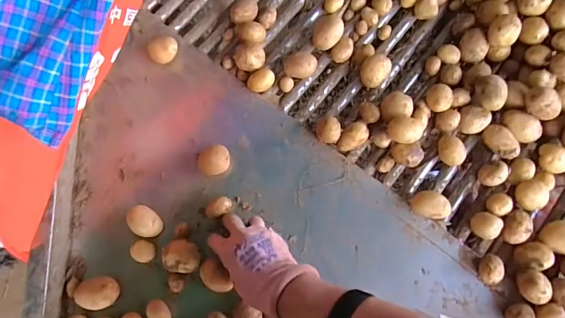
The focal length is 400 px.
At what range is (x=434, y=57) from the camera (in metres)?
0.614

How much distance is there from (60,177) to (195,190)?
17.2 centimetres

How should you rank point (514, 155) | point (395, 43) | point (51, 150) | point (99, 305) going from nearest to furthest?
point (51, 150) < point (99, 305) < point (514, 155) < point (395, 43)

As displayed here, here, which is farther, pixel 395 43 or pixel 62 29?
pixel 395 43

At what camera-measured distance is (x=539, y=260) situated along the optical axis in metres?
0.518

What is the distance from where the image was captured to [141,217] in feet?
1.710

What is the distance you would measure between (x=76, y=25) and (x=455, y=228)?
516mm

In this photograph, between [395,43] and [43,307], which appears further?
[395,43]

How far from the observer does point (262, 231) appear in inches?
18.62

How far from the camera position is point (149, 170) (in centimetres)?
57.2

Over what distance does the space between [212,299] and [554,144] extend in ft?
1.694

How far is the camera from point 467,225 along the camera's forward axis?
55.5cm

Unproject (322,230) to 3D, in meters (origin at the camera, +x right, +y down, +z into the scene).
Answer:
(0.055, 0.099, 0.550)

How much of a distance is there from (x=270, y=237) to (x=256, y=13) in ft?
1.155

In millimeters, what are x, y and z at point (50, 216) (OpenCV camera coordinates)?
(-288, 72, 497)

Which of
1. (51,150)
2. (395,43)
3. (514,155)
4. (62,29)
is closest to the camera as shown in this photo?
(62,29)

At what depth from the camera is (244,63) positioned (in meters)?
0.579

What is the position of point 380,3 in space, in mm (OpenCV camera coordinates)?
(152, -243, 624)

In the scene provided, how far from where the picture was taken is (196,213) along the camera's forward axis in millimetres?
556

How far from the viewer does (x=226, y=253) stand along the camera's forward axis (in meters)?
0.462

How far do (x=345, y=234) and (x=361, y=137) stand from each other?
135mm

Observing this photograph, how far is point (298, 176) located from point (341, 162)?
0.066m
